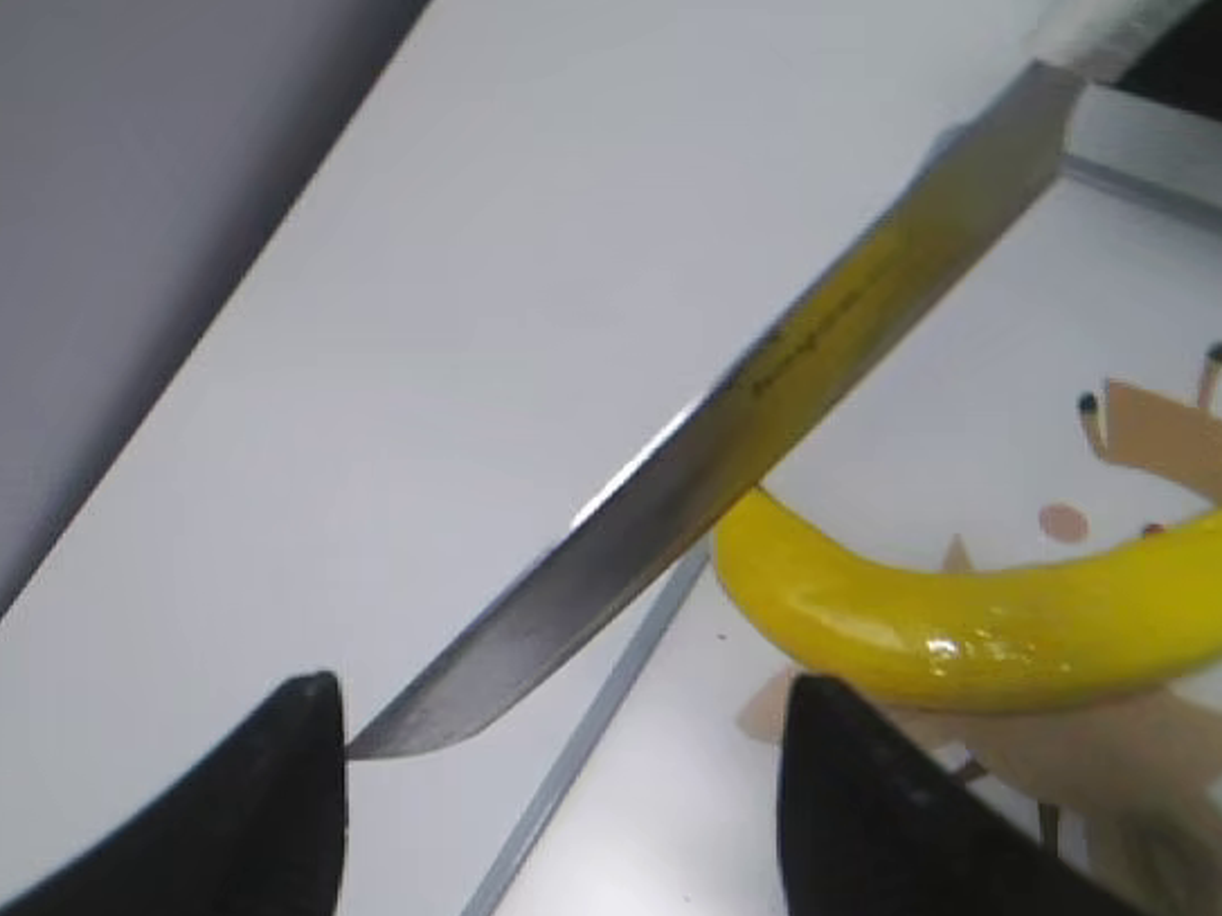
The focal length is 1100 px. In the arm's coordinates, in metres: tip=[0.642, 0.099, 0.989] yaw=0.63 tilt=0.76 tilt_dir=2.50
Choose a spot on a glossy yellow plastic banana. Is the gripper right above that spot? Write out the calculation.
Glossy yellow plastic banana: at (1126, 620)
Where the gripper would land: (752, 838)
Gap right in the picture ≈ 0.097 m
Gap up in the picture ≈ 0.052 m
Picture right, in the arm's axes = (cos(yaw), sin(yaw)) = (cos(0.63), sin(0.63)) = (0.808, 0.589)
Picture up, in the arm's axes = (-sin(yaw), cos(yaw)) = (-0.589, 0.808)
Move = gap right * picture right + gap up * picture up = 0.097 * (0.808, 0.589) + 0.052 * (-0.589, 0.808) = (0.048, 0.099) m
New position = tip + move = (0.642, 0.099) + (0.048, 0.099) = (0.690, 0.198) m
Length of the move = sqrt(0.048^2 + 0.099^2) = 0.110 m
Lined up (within 0.02 m)? 0.110 >= 0.02, so no
